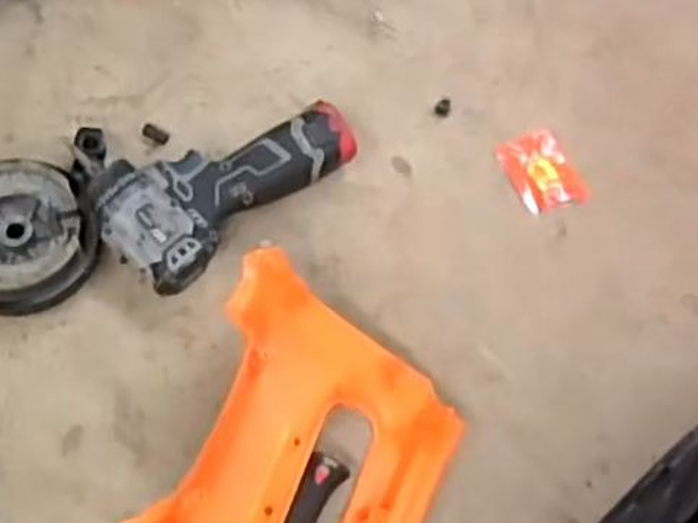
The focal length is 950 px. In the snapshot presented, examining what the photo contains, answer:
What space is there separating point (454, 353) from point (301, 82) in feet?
0.847

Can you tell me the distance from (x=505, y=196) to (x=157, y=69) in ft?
0.998

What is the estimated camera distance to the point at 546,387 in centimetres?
70.0

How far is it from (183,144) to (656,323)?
0.391 meters

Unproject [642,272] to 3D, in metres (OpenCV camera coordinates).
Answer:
(0.222, 0.008, 0.752)

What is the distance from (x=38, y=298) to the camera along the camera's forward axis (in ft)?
2.208

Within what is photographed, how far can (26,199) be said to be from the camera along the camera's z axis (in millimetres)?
703

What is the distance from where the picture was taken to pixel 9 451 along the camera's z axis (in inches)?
25.44

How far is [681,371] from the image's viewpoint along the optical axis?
2.347 ft

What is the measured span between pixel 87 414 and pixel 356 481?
19.7cm

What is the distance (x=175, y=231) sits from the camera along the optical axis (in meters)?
0.669

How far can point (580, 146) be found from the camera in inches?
31.37

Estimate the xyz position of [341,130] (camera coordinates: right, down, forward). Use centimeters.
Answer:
(-0.7, -10.0, 72.4)

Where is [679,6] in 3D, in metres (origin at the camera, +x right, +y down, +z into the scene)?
(0.289, -0.225, 0.871)

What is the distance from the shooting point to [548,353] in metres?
0.713

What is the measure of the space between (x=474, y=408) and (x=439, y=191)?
18.5cm

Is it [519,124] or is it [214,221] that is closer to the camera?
[214,221]

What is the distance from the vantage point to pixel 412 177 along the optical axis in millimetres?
770

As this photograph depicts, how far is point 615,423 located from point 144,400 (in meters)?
0.337

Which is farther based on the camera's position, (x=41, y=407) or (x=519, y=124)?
(x=519, y=124)
